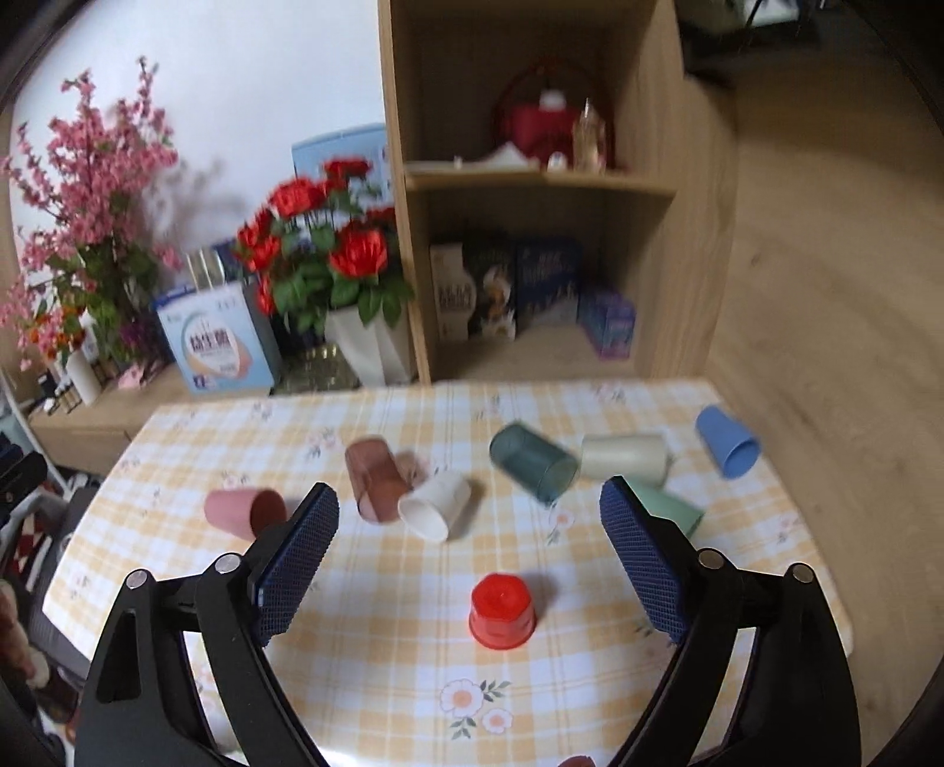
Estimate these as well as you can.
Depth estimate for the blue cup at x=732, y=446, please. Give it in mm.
383 millimetres.
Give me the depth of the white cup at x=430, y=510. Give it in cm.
I'd say 39.1 centimetres.
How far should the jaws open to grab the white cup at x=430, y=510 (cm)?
It measures about 5.5 centimetres.
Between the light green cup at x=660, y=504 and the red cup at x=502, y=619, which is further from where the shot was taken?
The light green cup, I'd say.
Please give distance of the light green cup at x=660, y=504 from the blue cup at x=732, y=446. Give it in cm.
It comes to 16.3 centimetres.
